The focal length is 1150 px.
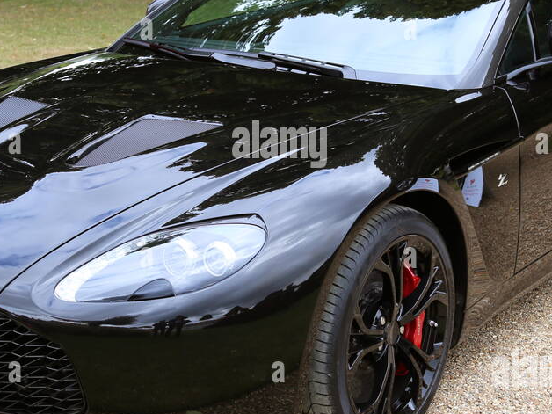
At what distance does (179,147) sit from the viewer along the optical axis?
3395mm

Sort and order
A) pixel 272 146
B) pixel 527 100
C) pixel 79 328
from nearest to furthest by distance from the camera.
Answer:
pixel 79 328 → pixel 272 146 → pixel 527 100

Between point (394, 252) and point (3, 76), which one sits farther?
point (3, 76)

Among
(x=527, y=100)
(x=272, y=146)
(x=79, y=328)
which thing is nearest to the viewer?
(x=79, y=328)

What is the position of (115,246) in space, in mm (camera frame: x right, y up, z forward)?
(-417, -103, 2980)

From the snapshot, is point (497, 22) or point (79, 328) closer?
point (79, 328)

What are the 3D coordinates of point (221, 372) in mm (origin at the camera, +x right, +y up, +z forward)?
(-140, -420, 2921)

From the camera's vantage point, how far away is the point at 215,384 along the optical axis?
2.93m

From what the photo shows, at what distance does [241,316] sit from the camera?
9.52ft

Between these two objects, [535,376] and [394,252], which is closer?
[394,252]

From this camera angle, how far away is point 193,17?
4601 mm

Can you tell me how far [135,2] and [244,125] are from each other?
10427 millimetres

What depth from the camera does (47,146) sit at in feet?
11.4

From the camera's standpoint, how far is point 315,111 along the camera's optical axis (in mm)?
3653

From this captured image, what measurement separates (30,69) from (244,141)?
133 cm

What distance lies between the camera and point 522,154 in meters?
3.92

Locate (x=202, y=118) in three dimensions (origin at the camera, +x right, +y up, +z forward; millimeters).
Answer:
(-231, 279, 3600)

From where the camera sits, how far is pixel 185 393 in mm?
2922

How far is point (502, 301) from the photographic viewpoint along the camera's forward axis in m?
4.01

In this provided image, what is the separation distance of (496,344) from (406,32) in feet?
4.05

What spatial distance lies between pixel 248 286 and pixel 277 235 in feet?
0.60

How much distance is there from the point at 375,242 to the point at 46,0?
11.2 metres

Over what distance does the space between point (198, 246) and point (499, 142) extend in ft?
4.26
